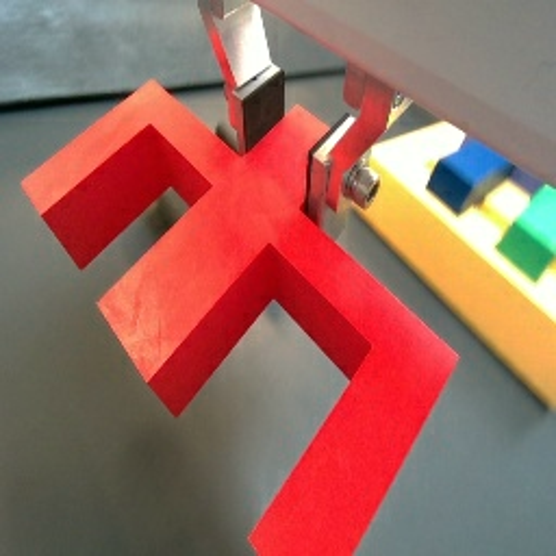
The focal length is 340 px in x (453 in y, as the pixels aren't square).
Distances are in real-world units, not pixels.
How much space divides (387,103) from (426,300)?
0.862 feet

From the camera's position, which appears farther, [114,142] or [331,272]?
[114,142]

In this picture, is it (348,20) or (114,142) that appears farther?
(114,142)

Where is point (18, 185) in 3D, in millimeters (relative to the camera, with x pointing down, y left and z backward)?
(-58, 212, -281)

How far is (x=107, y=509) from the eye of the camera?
0.560 feet

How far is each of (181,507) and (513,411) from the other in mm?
261

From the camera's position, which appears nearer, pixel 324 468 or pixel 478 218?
pixel 324 468

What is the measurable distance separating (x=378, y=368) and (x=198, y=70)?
437 mm

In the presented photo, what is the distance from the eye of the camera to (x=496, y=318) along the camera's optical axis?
29.3 centimetres

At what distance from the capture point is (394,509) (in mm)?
205

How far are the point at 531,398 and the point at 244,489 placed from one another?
0.253 m

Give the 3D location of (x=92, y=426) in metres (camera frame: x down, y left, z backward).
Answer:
(0.064, 0.102, -0.191)

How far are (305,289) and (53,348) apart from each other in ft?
0.588

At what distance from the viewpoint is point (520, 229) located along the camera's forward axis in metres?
0.275

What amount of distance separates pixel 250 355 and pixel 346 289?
0.480 feet

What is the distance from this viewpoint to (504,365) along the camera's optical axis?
11.74 inches

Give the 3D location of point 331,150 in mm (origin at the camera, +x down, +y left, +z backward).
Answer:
(-31, -19, -109)

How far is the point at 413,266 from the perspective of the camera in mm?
340

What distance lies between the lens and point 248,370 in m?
0.235

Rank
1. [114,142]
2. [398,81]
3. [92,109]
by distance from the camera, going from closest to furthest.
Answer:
[398,81]
[114,142]
[92,109]

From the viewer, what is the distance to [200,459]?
0.195m

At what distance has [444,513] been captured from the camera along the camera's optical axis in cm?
21.0

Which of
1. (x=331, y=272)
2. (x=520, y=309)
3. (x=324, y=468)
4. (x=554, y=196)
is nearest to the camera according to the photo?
(x=324, y=468)
